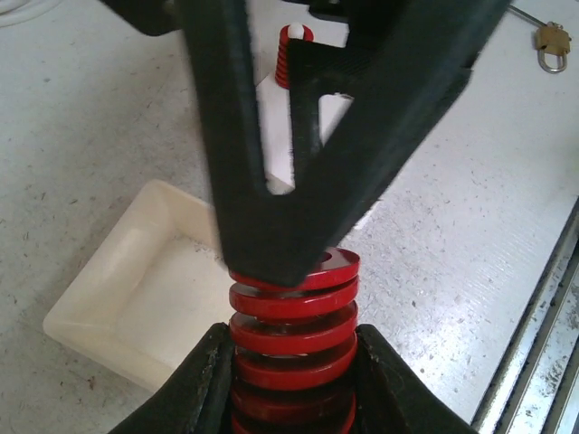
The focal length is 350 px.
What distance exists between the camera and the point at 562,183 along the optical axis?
0.357 m

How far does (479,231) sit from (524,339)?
0.321 ft

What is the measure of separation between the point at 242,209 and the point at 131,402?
24.3 centimetres

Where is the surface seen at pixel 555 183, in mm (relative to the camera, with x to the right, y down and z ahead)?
(265, -39, 356)

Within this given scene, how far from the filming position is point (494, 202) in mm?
339

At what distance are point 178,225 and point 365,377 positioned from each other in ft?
0.778

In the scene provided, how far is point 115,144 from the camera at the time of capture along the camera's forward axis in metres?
0.320

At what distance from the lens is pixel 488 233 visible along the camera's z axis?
0.325m

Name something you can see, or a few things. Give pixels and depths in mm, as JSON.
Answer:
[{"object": "spring", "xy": [291, 312], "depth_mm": 75}]

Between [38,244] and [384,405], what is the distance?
30.9 centimetres

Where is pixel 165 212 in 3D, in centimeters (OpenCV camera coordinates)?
(-9.6, -0.6, 26.0)

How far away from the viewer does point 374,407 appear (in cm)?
6.7

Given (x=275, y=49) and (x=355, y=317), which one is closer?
(x=355, y=317)

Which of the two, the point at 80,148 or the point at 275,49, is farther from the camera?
the point at 275,49

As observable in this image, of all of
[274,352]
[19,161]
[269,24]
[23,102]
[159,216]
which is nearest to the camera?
[274,352]

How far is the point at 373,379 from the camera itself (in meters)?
0.066

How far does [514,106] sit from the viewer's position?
0.392 m

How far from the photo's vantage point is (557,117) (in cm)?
39.2
